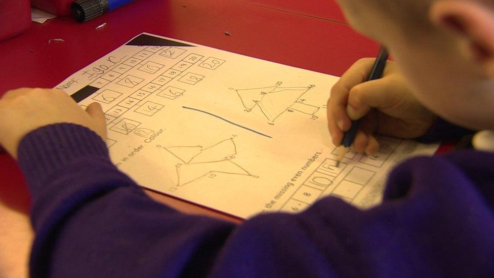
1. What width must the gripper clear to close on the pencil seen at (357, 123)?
7mm
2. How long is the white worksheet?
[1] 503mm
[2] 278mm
[2] 278mm
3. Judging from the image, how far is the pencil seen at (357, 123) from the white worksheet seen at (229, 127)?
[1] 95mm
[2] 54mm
[1] 95mm
